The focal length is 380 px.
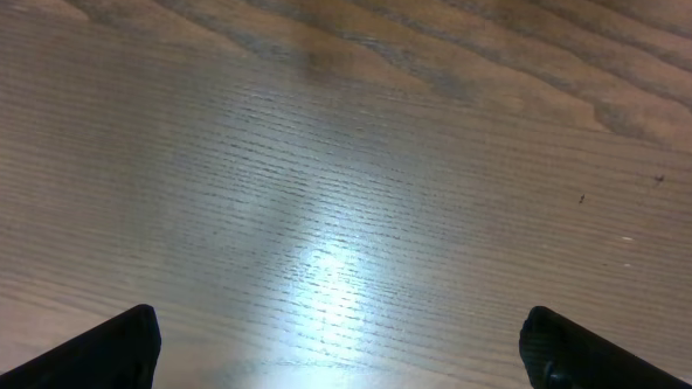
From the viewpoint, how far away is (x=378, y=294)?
0.230m

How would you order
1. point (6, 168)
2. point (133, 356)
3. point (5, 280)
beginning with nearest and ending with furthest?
point (133, 356) < point (6, 168) < point (5, 280)

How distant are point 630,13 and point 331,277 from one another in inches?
7.64

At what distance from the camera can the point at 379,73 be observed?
17.9cm

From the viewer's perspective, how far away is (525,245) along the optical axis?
0.703ft

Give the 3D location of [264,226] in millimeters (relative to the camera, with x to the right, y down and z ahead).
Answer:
(-46, 18, 212)

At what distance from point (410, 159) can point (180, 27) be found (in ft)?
0.415

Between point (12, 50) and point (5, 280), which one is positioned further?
point (5, 280)

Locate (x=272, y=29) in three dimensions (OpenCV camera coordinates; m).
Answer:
(-0.033, -0.075, 0.172)

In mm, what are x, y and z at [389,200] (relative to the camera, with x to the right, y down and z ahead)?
(23, 3, 205)

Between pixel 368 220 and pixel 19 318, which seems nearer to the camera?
pixel 368 220

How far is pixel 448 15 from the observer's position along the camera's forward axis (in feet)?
0.552

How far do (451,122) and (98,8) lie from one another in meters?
0.173

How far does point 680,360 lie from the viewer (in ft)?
0.805

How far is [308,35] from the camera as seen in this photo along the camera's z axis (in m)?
0.173

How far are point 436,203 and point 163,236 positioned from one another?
0.156 metres

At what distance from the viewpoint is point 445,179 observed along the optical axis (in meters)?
0.200

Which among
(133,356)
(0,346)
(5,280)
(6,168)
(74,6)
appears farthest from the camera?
(0,346)

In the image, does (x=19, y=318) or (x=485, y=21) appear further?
(x=19, y=318)

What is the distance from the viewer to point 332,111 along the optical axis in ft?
0.612

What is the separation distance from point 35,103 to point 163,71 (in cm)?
7.1

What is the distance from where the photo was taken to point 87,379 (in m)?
0.072

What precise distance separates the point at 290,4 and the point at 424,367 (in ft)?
0.756
